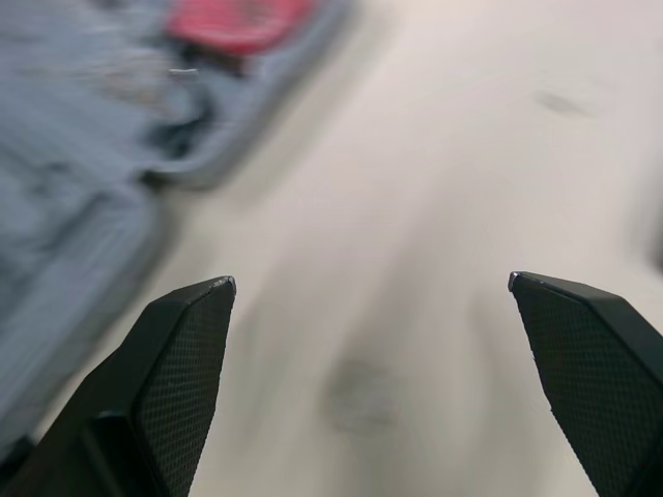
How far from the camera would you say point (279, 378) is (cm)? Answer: Roughly 13.3cm.
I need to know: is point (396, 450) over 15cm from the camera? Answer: Nope.
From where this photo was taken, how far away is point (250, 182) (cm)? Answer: Roughly 15.9cm.
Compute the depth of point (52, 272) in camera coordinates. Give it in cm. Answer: Roughly 14.6cm.
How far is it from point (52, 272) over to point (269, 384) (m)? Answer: Roughly 0.089m.
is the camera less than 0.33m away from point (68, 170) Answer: Yep.
